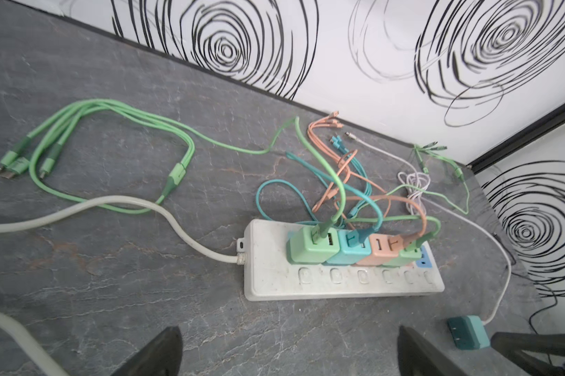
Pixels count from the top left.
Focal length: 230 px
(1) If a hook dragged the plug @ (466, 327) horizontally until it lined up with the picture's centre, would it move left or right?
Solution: left
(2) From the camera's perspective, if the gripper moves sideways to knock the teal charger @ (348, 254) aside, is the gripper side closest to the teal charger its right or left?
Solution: right
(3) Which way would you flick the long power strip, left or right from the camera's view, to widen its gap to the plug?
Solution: left
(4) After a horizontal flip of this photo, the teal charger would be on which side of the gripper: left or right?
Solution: left
